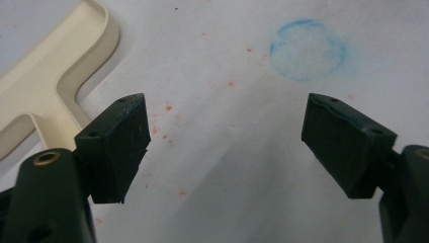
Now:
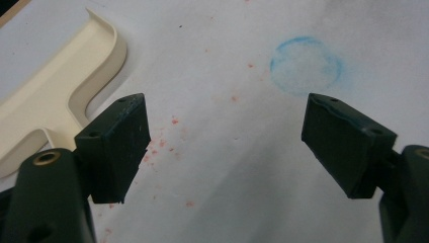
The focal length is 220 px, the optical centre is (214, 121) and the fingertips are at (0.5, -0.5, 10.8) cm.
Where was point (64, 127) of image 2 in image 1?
[53, 113]
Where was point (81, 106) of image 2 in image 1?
[71, 92]
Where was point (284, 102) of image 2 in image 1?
[284, 88]
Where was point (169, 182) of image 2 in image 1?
[162, 171]
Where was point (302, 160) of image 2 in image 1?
[301, 148]
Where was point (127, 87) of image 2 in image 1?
[120, 72]
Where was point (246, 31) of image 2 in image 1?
[245, 14]
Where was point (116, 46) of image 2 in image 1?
[108, 29]
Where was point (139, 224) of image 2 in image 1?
[130, 213]
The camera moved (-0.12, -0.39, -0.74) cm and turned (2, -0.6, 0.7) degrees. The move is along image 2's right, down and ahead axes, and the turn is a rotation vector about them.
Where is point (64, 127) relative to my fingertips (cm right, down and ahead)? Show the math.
Same point in image 1: (53, 113)
Lens distortion: small
Without the rotation = (53, 113) rotated by (-2, 0.6, -0.7) degrees = (57, 123)
Disparity in x = 57 − 64 = -7 px, too small to triangulate
Estimated depth ≈ 19.0 cm
Right of the camera = (x − centre x) × depth / focal length = (64 − 214) × 19.0 / 220 = -13.0 cm
Down from the camera = (y − centre y) × depth / focal length = (127 − 121) × 19.0 / 220 = 0.5 cm
From the fingertips = (right, down, depth) − fingertips = (-13.0, 0.5, 19.0) − (0.5, -0.5, 10.8) = (-13.5, 1.0, 8.2) cm
Would closing now pinch that exact spot? no
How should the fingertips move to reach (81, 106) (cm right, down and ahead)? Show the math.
Same point in image 1: (71, 92)
Lens distortion: small
Without the rotation = (71, 92) rotated by (-2, 0.6, -0.7) degrees = (75, 102)
Disparity in x = 75 − 81 = -6 px, too small to triangulate
Estimated depth ≈ 18.5 cm
Right of the camera = (x − centre x) × depth / focal length = (81 − 214) × 18.5 / 220 = -11.2 cm
Down from the camera = (y − centre y) × depth / focal length = (106 − 121) × 18.5 / 220 = -1.3 cm
From the fingertips = (right, down, depth) − fingertips = (-11.2, -1.3, 18.5) − (0.5, -0.5, 10.8) = (-11.7, -0.8, 7.7) cm
Would closing now pinch that exact spot? no
